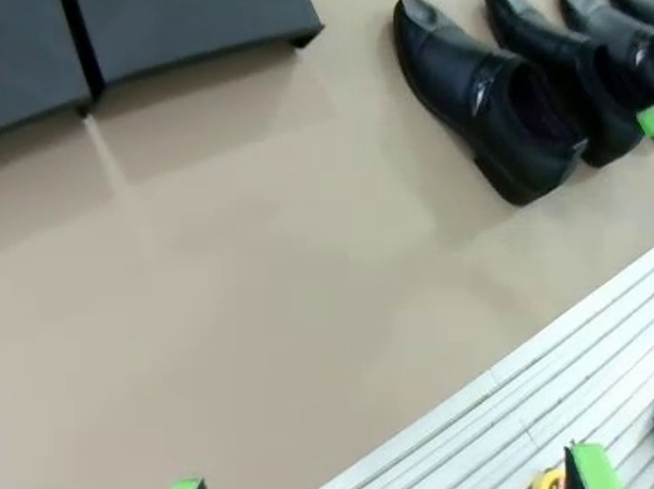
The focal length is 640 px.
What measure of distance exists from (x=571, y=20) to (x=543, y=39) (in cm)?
16.2

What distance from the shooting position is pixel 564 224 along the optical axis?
675 millimetres

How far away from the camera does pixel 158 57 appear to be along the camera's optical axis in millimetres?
506

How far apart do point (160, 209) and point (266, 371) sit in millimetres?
159

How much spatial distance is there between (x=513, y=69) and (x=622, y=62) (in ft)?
0.918

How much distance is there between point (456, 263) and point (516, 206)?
0.111 metres

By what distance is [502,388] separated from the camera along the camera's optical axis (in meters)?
0.727

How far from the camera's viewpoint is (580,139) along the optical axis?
61.3 centimetres

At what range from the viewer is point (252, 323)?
51.2 centimetres

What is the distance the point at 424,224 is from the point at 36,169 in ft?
1.164

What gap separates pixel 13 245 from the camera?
469 millimetres

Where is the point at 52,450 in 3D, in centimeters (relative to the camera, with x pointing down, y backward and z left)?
(14.4, -42.0, 20.1)

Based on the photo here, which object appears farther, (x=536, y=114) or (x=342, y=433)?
(x=536, y=114)

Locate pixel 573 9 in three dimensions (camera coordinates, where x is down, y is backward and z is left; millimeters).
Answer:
(-336, -820, -338)

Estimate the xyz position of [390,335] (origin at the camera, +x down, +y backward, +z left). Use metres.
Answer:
(0.078, -0.549, -0.055)

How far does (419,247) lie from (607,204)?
27.6 centimetres

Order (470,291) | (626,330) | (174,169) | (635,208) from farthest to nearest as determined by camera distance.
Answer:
(626,330), (635,208), (470,291), (174,169)

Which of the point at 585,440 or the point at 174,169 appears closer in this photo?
the point at 174,169

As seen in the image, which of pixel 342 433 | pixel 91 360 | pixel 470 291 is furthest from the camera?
pixel 470 291

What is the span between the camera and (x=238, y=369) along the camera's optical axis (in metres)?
0.493

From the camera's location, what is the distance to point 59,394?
0.439 m

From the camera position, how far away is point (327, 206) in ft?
1.900

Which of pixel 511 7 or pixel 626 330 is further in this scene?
pixel 626 330
